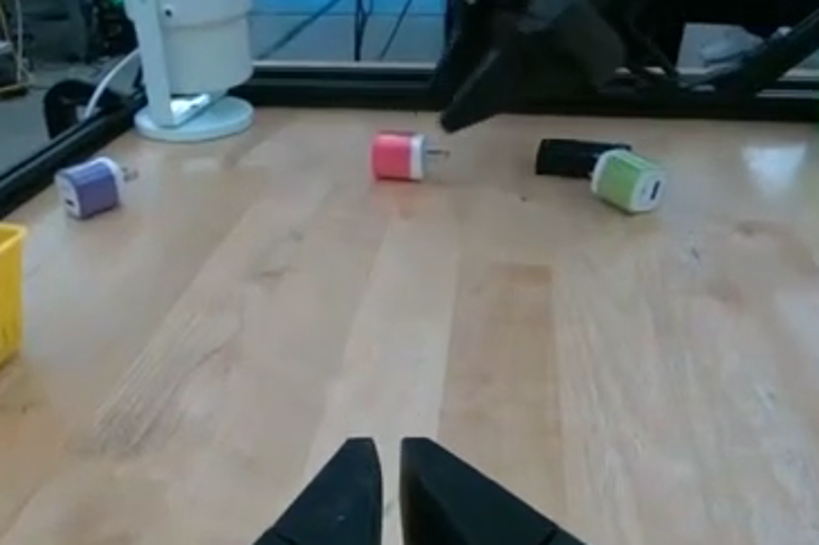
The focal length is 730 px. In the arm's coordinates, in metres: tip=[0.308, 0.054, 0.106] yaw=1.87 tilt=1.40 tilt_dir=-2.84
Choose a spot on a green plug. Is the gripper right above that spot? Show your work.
Green plug: at (624, 185)
Where the gripper would land: below the image
Offset right in the image: about 0.176 m
Offset up in the image: about 0.342 m
Image right, in the arm's axes = (cos(yaw), sin(yaw)) = (cos(1.87), sin(1.87)) = (-0.295, 0.956)
Image up, in the arm's axes = (-sin(yaw), cos(yaw)) = (-0.956, -0.295)
Move = offset right * image right + offset up * image up = 0.176 * (-0.295, 0.956) + 0.342 * (-0.956, -0.295) = (-0.379, 0.067) m
Goal = tip + move = (0.308, 0.054) + (-0.379, 0.067) = (-0.071, 0.121) m
Distance to move = sqrt((-0.379)^2 + 0.067^2) = 0.385 m
Lined up (within 0.02 m)? 0.385 >= 0.02, so no
